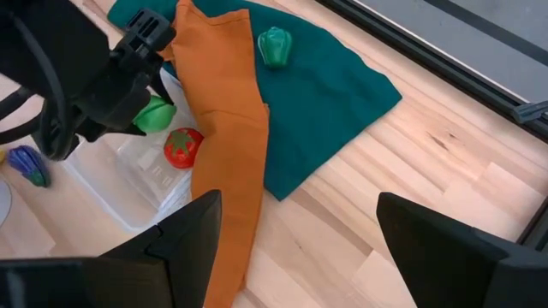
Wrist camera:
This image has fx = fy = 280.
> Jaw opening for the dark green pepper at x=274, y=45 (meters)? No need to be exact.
Best guess: 0.05 meters.
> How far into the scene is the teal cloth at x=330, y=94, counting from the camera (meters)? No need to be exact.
I'd say 0.40 meters.
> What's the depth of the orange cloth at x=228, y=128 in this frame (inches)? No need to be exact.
Somewhere near 12 inches.
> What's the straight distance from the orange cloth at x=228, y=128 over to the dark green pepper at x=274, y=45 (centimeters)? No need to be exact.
Close to 16 centimeters.
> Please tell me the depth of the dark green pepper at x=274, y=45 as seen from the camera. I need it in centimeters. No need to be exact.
Close to 39 centimeters.
